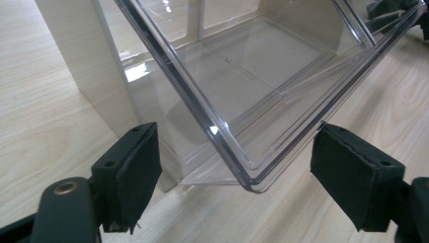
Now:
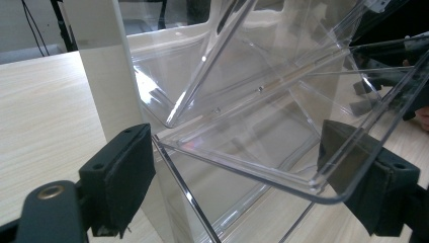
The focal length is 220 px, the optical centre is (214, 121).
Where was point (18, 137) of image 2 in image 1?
out of view
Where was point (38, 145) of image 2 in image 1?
out of view
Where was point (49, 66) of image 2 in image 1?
out of view
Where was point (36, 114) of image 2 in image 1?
out of view
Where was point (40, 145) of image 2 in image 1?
out of view
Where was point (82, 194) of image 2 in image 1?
on the gripper
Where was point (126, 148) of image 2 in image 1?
on the gripper
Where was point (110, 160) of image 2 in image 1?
on the gripper
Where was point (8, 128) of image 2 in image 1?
out of view
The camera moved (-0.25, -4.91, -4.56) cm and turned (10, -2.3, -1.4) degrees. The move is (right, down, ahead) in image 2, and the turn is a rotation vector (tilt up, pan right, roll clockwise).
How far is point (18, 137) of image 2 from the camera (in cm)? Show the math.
In image 1: out of view, so can't triangulate
Depth by eye ≈ 25.9 cm
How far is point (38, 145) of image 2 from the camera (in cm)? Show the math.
In image 1: out of view, so can't triangulate
Depth by eye ≈ 25.4 cm
